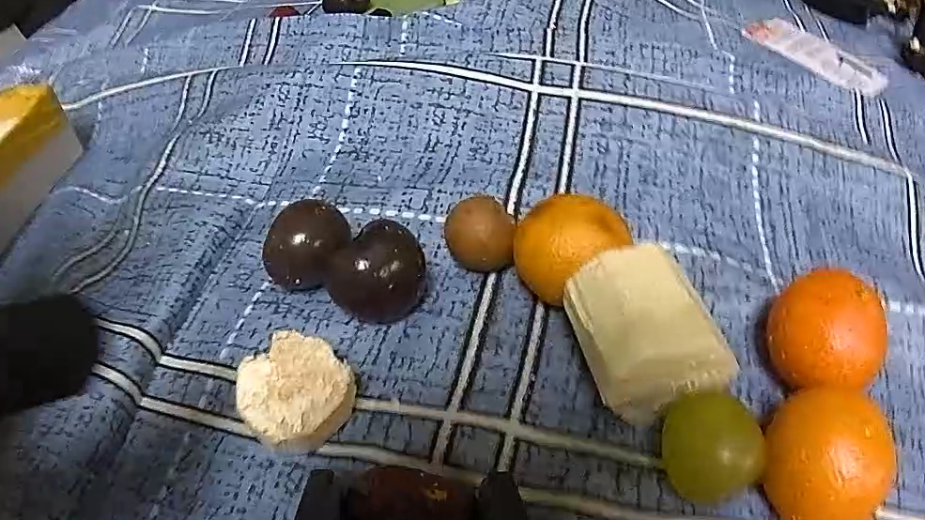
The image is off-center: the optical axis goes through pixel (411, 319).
<question>Please provide the camera-relative position of the pale round slice as an (x, y, z) triple in centimetres, using the convention x right, y down, z forward.</question>
<answer>(-2.7, 1.3, 13.8)</answer>
